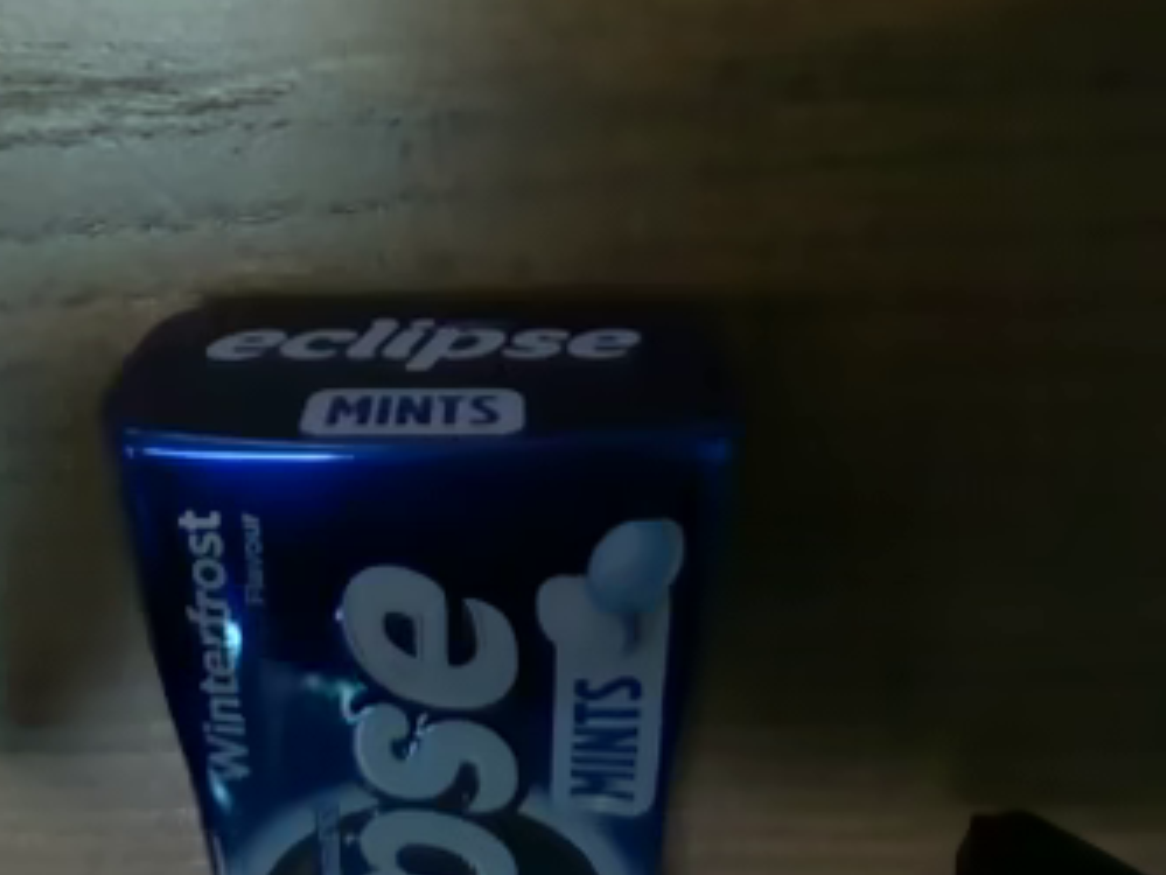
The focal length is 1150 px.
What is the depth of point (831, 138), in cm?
8.0
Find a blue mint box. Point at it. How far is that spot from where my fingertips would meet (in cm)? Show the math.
Where the fingertips would meet: pixel (462, 815), depth ≈ 9.9 cm
Blue mint box: pixel (432, 470), depth ≈ 6.9 cm
Forward = object depth - fingertip depth = 6.9 - 9.9 = -3.0 cm
Right of the fingertips ≈ -0.2 cm
Down from the fingertips ≈ -3.0 cm
Distance = √(forward² + right² + down²) = √((-3.0)² + (-0.2)² + (-3.0)²) = 4.2 cm
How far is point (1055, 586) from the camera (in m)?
0.097
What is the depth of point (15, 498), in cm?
9.5
